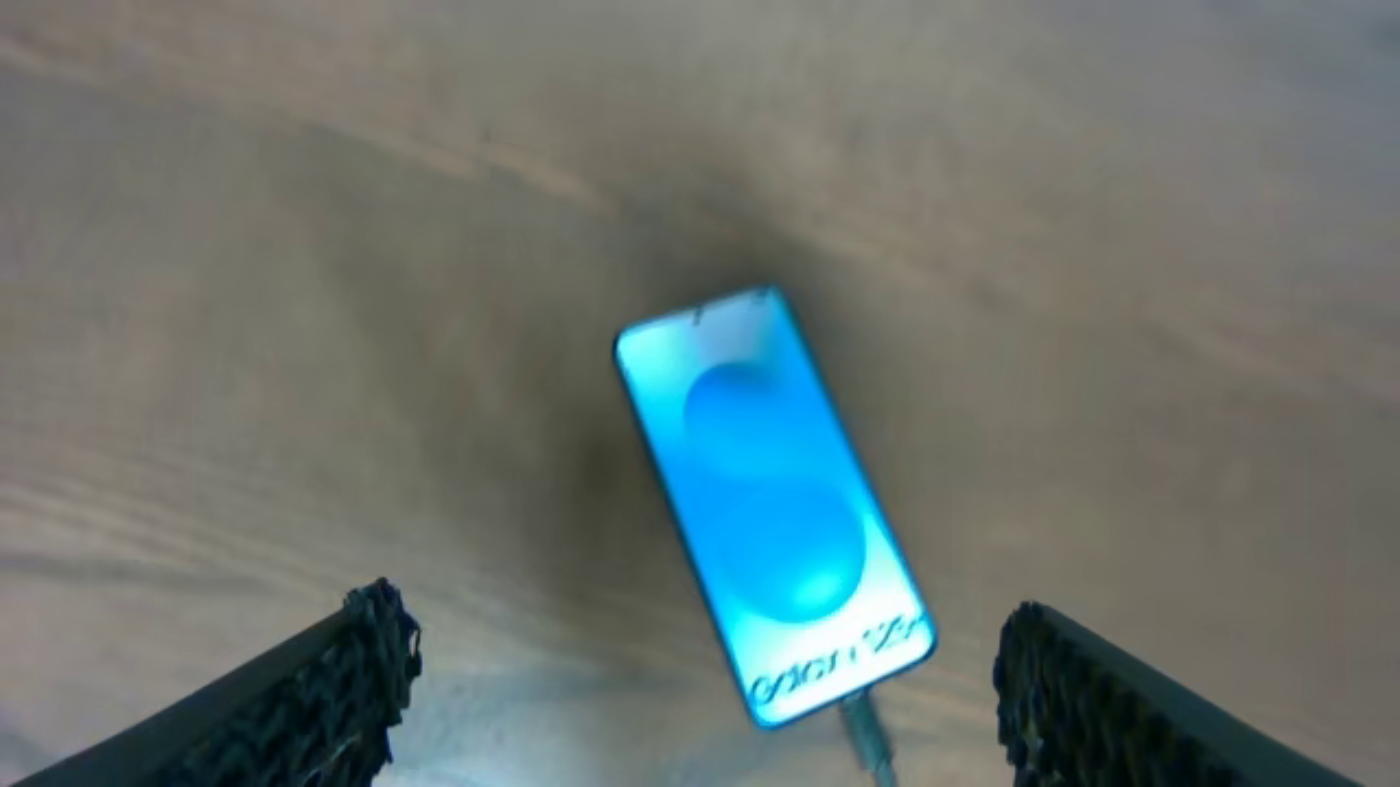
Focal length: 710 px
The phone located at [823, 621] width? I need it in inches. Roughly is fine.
3 inches

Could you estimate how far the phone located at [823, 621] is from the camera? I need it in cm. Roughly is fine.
25 centimeters

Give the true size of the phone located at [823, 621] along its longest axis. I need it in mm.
154 millimeters

